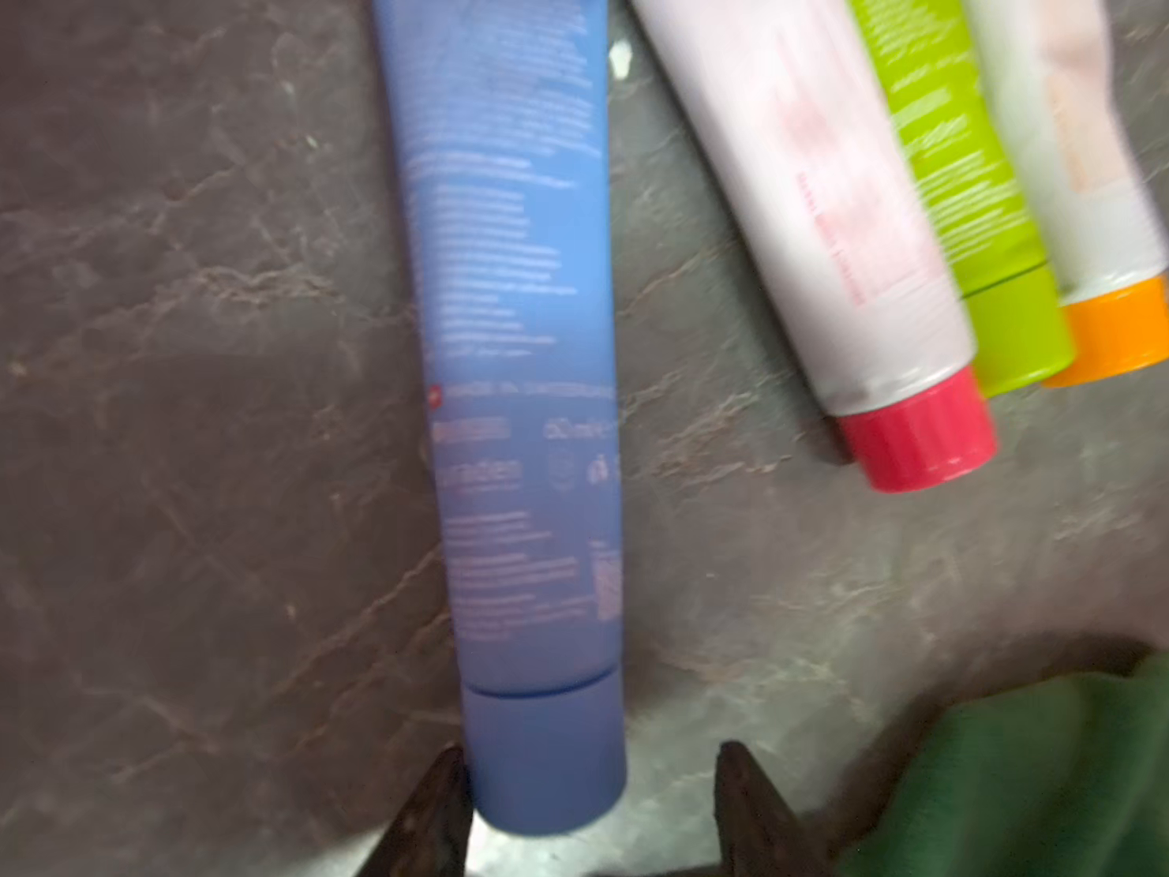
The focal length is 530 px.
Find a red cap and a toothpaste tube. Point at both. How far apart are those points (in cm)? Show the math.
Red cap: pixel (922, 432), depth: about 11.0 cm
Toothpaste tube: pixel (522, 369), depth: about 9.0 cm
Offset in the image plane: about 8.0 cm
Depth offset = 11.0 - 9.0 = 2.0 cm
Straight-line distance = sqrt(offset in the image plane^2 + depth offset^2) = sqrt(8.0^2 + 2.0^2) = 8.2 cm
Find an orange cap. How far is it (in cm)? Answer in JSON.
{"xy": [1118, 332], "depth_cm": 12.8}
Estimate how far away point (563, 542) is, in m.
0.092
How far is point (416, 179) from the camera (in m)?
0.088
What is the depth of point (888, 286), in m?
0.105
